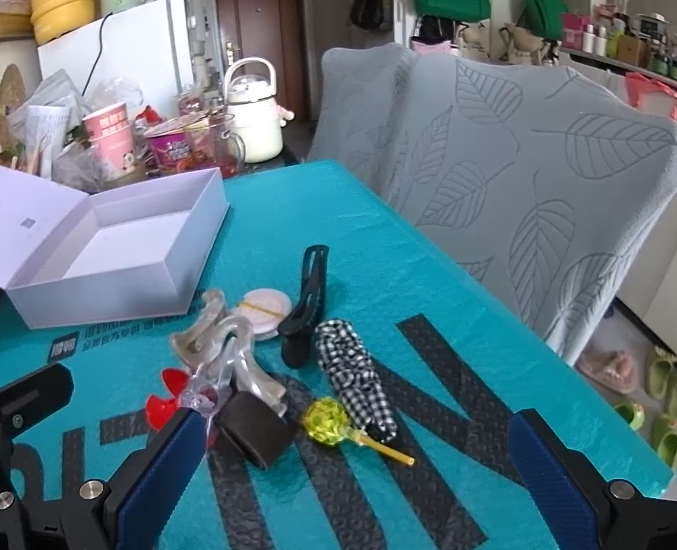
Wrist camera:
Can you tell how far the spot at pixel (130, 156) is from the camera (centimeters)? In camera coordinates, the spot at pixel (130, 156) has a depth of 56.8 cm.
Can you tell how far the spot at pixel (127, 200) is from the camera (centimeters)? In camera coordinates, the spot at pixel (127, 200) has a depth of 46.6 cm.
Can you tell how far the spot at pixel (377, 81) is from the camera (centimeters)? In camera coordinates, the spot at pixel (377, 81) has a depth of 78.1 cm.
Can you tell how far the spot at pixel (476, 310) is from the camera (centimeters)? In camera coordinates, the spot at pixel (476, 310) has a depth of 28.1 cm.
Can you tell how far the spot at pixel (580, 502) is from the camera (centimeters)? In camera coordinates, the spot at pixel (580, 502) has a depth of 5.5 cm.
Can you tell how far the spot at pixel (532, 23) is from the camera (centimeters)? In camera coordinates, the spot at pixel (532, 23) has a depth of 164.0 cm.
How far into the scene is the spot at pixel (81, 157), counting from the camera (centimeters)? The spot at pixel (81, 157) appears at a camera distance of 46.1 cm.
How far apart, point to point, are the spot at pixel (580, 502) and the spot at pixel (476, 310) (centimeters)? The estimated distance from the spot at pixel (476, 310) to the spot at pixel (580, 502) is 23.4 cm.
